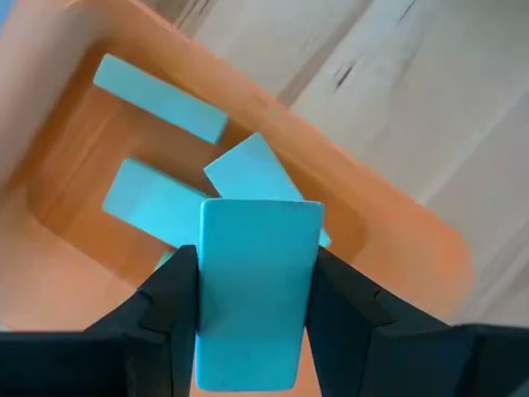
Tell me how far it is between the teal block at pixel (125, 81) and the orange rectangular plastic bin at pixel (10, 235). In metres, please. Roughly is fine. Number only.
0.10
What's farther from the viewpoint: the teal block at pixel (125, 81) or the orange rectangular plastic bin?
orange rectangular plastic bin
Work out how long the teal block at pixel (125, 81) is. In metres, please. Roughly is fine. Number only.
0.06
